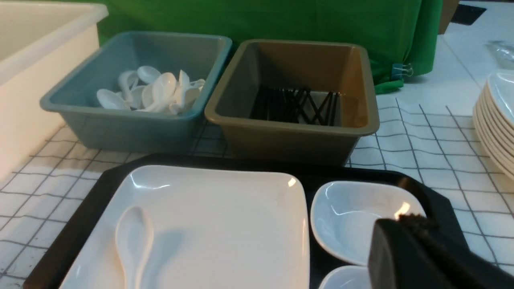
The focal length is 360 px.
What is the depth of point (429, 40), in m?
0.705
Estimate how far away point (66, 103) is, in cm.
55.6
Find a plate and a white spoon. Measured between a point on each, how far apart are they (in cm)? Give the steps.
Plate: pixel (229, 215), depth ≈ 45.5 cm
White spoon: pixel (134, 227), depth ≈ 44.0 cm
Difference across the image ≈ 11.3 cm
Depth difference = 45.5 − 44.0 = 1.5 cm
Distance = √(difference across the image² + depth difference²) = √(11.3² + 1.5²) = 11.4 cm
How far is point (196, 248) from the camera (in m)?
0.418
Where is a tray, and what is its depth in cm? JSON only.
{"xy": [49, 273], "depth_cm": 36.5}
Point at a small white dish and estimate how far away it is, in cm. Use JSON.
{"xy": [350, 203], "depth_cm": 45.9}
